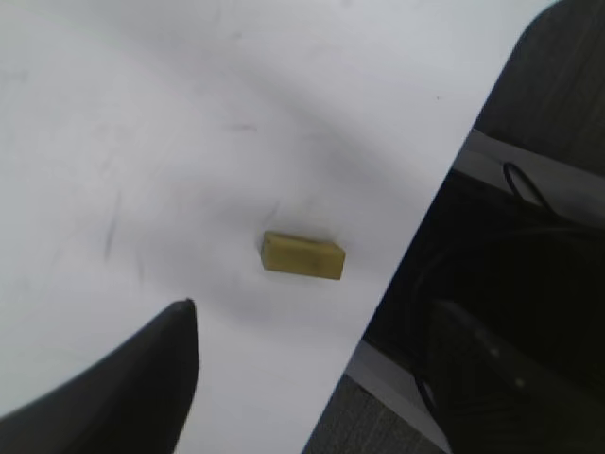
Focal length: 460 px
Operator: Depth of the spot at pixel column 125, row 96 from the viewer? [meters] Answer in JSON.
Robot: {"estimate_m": 0.181}
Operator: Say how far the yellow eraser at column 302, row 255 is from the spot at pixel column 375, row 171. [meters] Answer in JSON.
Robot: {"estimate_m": 0.050}
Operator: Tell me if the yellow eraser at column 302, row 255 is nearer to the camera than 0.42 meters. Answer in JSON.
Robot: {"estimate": true}
